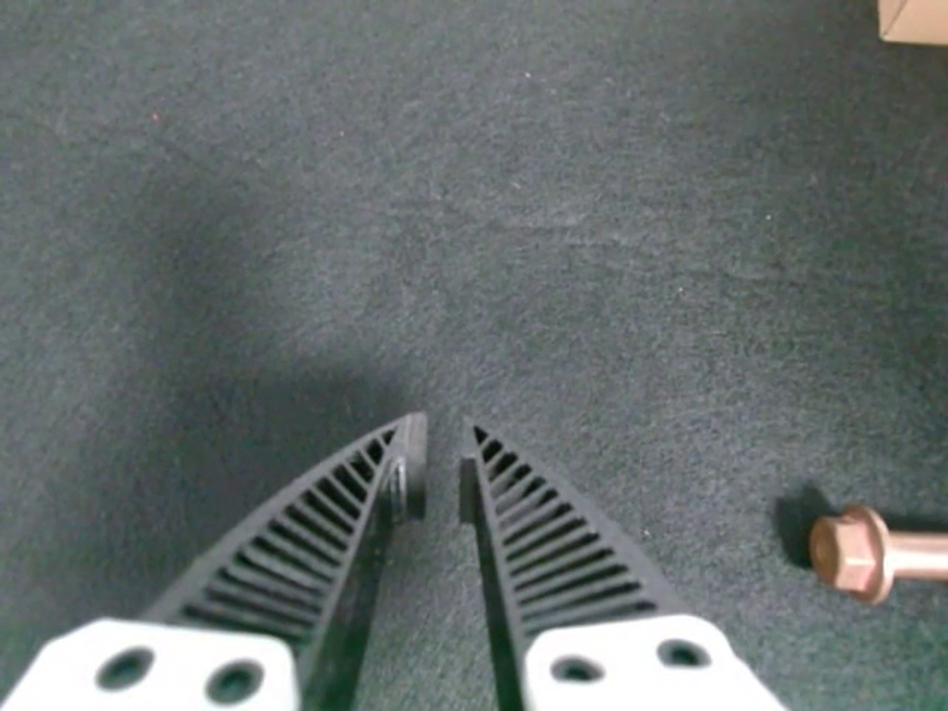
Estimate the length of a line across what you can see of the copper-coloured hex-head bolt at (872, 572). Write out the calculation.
Real size ≈ 1.6 cm
Endpoints: (864, 600), (887, 528)
Size in the image = √((887 - 864)² + (600 - 528)²) = 76 px
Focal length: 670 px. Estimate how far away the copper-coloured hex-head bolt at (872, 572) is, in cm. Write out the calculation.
Distance from the camera = focal length · real size / size in the image = 670 · 1.6 / 76 = 14.1 cm
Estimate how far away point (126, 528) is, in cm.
16.4
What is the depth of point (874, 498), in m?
0.15
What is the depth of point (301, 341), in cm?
17.8
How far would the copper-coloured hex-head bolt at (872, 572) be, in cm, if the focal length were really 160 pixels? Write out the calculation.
Distance from the camera = focal length · real size / size in the image = 160 · 1.6 / 76 = 3.4 cm
